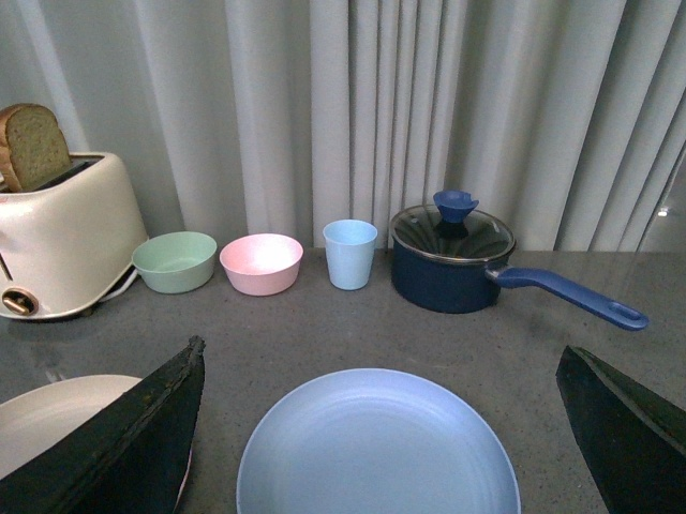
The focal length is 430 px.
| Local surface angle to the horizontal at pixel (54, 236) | 88° |
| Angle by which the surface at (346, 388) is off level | 44° |
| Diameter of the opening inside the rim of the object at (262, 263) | 10.7 centimetres |
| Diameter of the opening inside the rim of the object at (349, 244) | 6.6 centimetres |
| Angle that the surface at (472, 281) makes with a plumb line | 4° |
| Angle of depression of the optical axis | 30° |
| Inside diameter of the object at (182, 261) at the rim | 11.1 centimetres |
